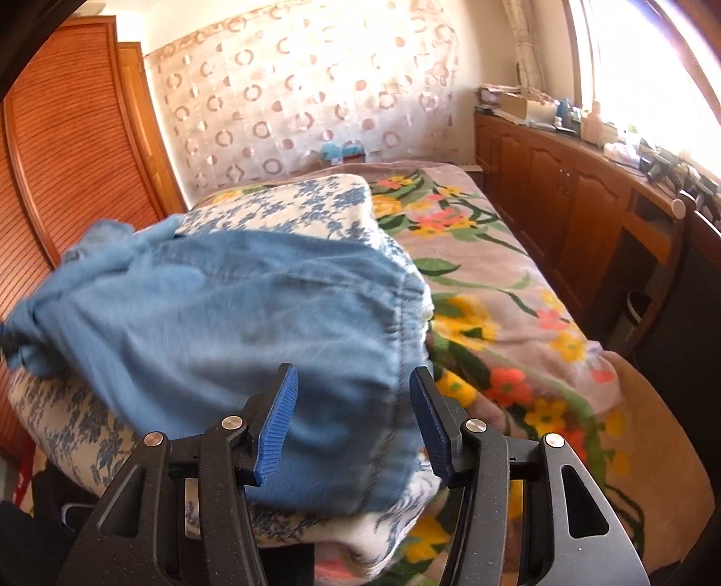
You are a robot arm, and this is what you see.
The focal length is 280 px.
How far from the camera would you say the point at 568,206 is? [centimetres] 89.7
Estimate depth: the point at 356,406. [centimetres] 12.5
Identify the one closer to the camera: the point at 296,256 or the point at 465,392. point at 296,256
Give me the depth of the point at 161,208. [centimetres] 119.0
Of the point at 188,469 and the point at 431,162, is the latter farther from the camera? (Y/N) Y
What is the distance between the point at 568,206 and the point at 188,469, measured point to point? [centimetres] 138.0
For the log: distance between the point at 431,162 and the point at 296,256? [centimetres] 131.9
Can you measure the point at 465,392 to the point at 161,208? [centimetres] 159.1
